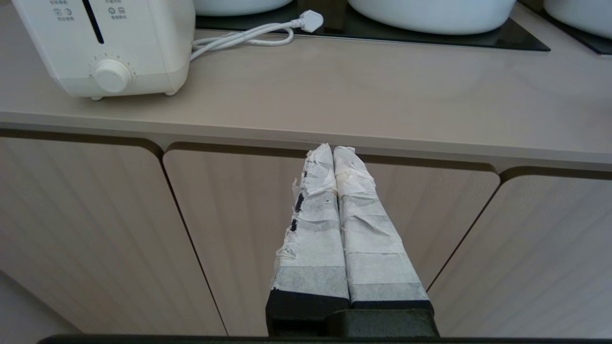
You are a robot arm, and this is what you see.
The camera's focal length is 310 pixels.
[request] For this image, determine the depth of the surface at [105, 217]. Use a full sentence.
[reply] The distance from the camera to the surface at [105, 217] is 0.457 m.
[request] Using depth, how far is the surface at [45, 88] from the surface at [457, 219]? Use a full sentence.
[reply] Measured point to point, the surface at [45, 88] and the surface at [457, 219] are 0.544 m apart.
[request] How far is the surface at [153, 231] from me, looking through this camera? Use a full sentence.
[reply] By my estimate, the surface at [153, 231] is 0.474 m from the camera.
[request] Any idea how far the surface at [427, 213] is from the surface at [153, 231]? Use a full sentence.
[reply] In the real scene, the surface at [427, 213] and the surface at [153, 231] are separated by 0.399 m, point to point.
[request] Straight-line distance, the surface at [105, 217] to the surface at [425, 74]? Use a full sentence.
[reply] Going straight from the surface at [105, 217] to the surface at [425, 74] covers 0.510 m.
